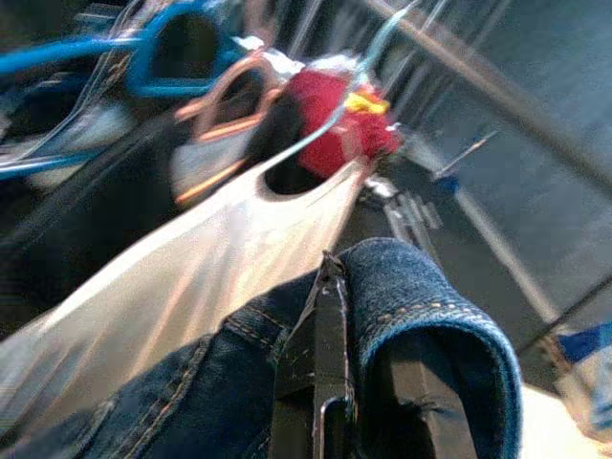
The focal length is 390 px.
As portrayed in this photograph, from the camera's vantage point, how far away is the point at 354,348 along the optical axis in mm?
67

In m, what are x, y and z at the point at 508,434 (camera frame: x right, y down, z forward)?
(0.034, 0.036, 0.065)

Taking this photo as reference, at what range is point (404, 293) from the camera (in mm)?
71

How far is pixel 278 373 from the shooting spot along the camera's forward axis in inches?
2.73

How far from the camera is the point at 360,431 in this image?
0.202 feet

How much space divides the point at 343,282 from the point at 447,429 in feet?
0.128

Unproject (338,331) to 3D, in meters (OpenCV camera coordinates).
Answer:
(0.005, 0.019, 0.069)

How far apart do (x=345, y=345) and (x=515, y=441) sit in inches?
1.30

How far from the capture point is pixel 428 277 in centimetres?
7.7

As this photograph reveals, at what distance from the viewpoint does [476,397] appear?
6.6 cm

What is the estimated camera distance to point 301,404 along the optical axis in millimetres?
62

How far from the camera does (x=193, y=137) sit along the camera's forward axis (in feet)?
1.005

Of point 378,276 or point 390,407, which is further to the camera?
point 378,276

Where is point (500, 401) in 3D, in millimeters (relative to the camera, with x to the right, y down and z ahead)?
(32, 30, 65)

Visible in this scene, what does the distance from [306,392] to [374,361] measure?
0.041 ft

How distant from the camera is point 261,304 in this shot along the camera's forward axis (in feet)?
0.393

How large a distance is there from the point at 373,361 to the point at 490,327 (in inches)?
0.77

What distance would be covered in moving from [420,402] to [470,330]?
0.58 inches
